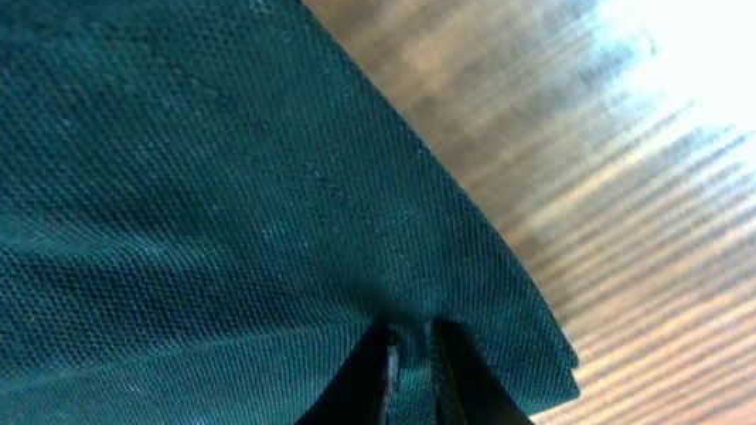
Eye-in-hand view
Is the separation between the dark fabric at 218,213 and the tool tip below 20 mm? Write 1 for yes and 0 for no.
0
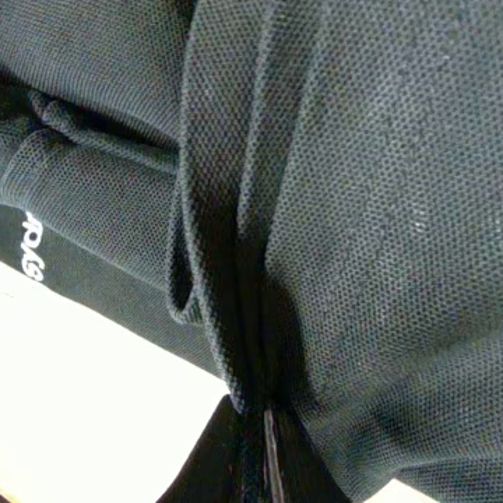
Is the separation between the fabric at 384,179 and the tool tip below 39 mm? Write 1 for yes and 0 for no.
0
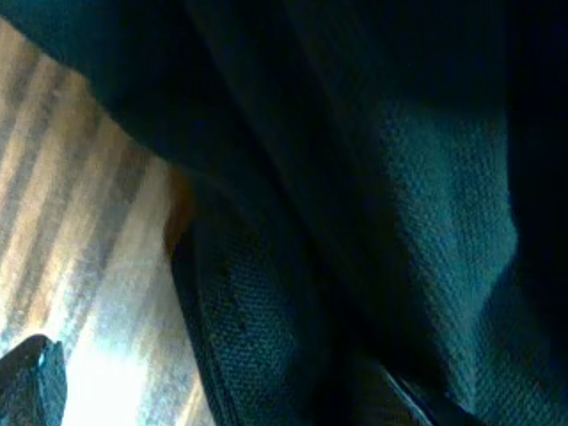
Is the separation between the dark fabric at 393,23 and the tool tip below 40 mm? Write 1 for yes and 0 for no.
0
